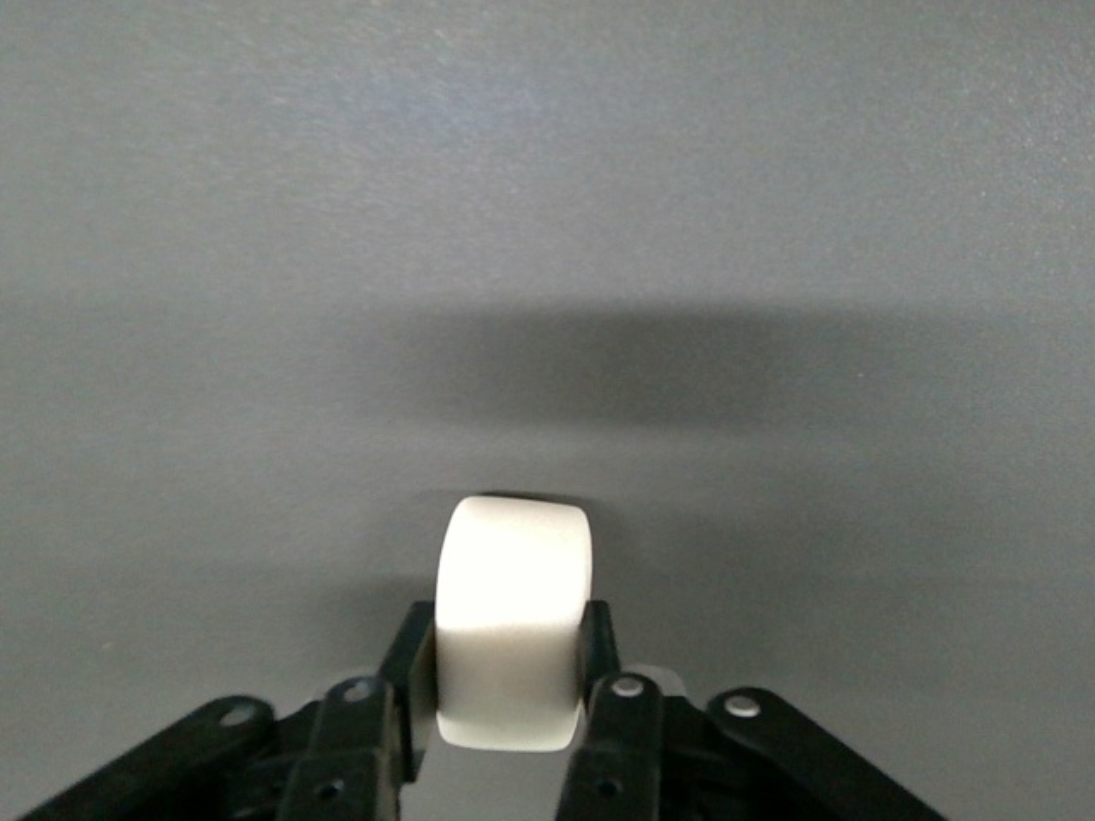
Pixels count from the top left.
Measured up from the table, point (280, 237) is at 0.0 inches.
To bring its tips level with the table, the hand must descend 0.7 inches.
